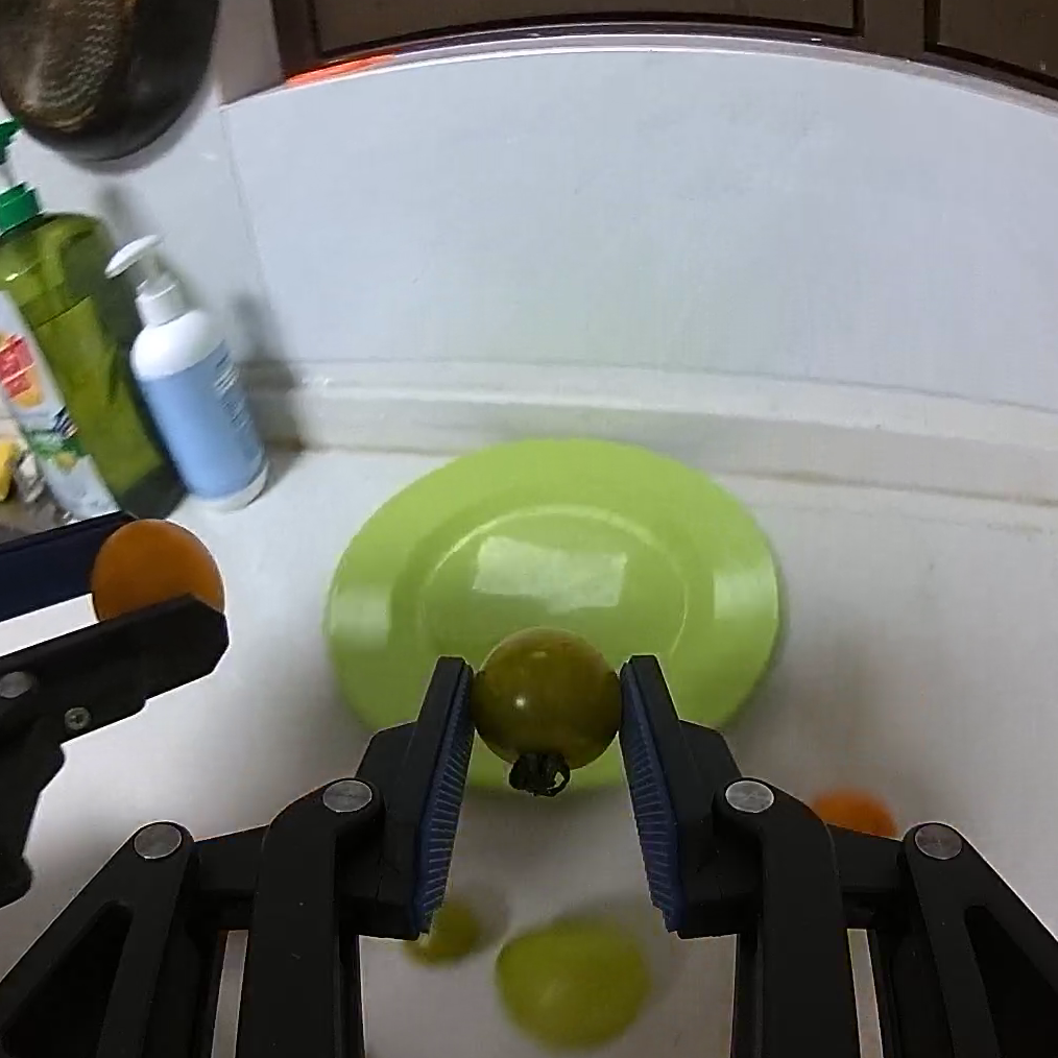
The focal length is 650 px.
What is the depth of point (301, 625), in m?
0.323
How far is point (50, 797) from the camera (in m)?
0.236
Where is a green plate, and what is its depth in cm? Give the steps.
Pixel: (642, 557)
Edges: (331, 584), (781, 582)
Size in pixels = √((781 − 331)² + (584 − 582)²) = 450 px
Real size ≈ 22.6 cm
Distance = focal length × real size ÷ size in pixels = 650 × 22.6 ÷ 450 = 32.6 cm
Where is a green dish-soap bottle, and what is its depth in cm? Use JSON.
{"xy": [57, 369], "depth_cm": 30.3}
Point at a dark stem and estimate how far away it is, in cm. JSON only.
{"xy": [538, 774], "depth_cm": 10.8}
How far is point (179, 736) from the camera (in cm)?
27.0
